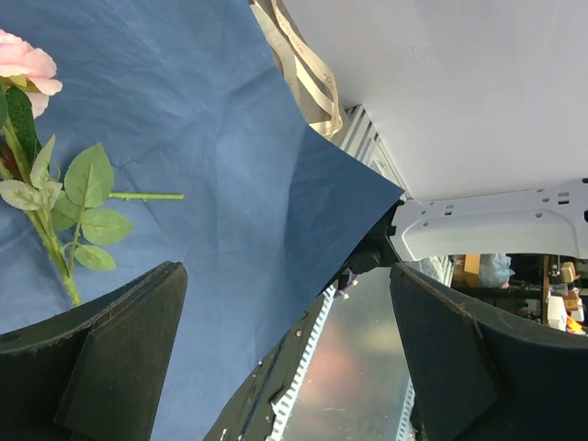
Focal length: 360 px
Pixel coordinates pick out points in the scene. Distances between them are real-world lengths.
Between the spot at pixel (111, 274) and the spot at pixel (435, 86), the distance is 58 centimeters.
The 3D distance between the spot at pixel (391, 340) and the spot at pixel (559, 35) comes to 57 centimeters.
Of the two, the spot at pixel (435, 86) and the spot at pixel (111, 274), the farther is the spot at pixel (435, 86).
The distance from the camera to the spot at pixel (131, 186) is 35 centimeters.
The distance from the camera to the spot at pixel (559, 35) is 50 centimeters.
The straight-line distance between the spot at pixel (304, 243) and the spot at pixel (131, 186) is 22 centimeters.
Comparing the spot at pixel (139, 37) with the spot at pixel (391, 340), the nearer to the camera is the spot at pixel (139, 37).
